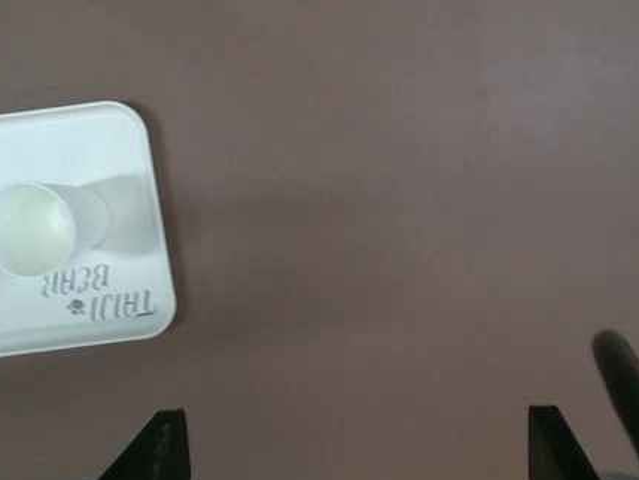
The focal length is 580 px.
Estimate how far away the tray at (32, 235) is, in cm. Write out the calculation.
Physical size ≈ 22.3 cm
Endpoints: (17, 114), (47, 349)
Size in the image = √((47 - 17)² + (349 - 114)²) = 237 px
Distance = focal length · physical size / size in the image = 580 · 22.3 / 237 = 54.6 cm
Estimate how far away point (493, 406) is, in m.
0.558
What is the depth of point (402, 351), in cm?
55.2
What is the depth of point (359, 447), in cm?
56.2
